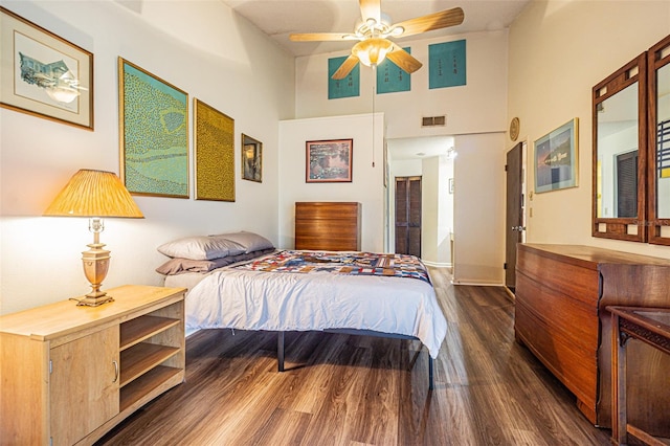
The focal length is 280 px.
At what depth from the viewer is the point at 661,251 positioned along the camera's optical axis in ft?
5.30

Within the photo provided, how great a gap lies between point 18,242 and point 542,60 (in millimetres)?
4737

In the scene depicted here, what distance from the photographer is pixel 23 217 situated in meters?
1.50

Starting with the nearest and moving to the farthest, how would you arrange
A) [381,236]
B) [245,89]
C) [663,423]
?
[663,423]
[245,89]
[381,236]

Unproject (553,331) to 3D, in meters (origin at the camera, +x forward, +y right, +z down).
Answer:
(1.85, 1.43, 0.71)

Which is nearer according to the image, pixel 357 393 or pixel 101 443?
pixel 101 443

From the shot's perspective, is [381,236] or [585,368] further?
[381,236]

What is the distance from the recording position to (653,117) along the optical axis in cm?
164

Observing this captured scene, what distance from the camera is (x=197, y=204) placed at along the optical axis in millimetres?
2760

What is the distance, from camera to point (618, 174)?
6.47 feet

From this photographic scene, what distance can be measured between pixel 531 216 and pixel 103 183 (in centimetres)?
415

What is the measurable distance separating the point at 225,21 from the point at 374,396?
12.9ft

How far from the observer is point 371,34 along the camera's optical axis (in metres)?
2.43

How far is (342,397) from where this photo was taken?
5.72ft

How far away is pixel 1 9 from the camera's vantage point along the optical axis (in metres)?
1.39

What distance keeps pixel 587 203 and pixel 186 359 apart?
348cm

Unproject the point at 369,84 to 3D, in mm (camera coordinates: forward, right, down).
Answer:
(4723, 568, -2314)

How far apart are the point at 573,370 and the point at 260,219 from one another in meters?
3.43

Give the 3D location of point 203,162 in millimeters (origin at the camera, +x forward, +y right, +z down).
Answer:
(2834, -1315, -603)

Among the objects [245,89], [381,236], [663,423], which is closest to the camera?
[663,423]

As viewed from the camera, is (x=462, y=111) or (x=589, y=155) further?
(x=462, y=111)

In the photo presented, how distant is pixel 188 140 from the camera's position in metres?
2.66

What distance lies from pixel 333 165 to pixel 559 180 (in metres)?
2.73
